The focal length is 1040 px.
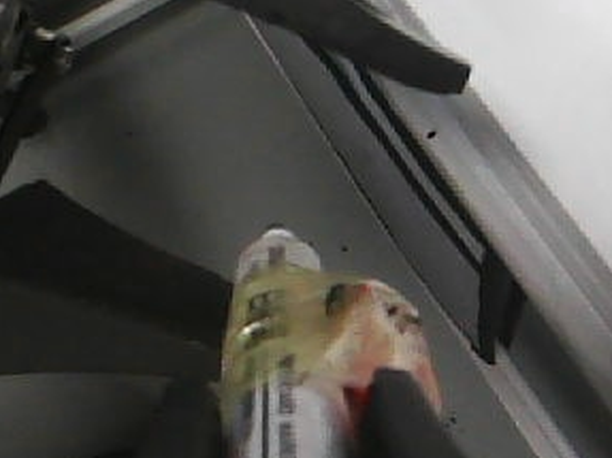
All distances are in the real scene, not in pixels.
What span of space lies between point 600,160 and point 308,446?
6.06 inches

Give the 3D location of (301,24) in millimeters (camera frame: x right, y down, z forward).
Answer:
(-1, -35, 178)

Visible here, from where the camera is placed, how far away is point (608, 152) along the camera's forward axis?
23.3 centimetres

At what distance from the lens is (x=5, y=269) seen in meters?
0.16

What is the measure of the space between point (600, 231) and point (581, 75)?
0.116ft

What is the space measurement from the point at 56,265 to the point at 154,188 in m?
1.16

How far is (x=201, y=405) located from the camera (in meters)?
0.10

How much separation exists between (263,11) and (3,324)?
0.218ft

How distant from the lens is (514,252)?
247 millimetres

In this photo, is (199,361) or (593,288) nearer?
(199,361)

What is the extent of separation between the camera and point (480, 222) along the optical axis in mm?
252

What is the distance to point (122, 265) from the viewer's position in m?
0.17

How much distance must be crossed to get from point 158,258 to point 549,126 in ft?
0.36

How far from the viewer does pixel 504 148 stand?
0.822 ft

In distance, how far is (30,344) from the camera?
0.17 m

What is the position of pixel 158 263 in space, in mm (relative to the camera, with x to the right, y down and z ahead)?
(-24, 6, 172)

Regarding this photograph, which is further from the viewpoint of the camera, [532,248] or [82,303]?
[532,248]

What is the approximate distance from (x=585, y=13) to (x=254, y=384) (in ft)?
0.50

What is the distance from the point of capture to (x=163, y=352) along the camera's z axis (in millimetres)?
167

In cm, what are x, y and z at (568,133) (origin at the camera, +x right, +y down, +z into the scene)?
(6.0, -2.2, 23.9)
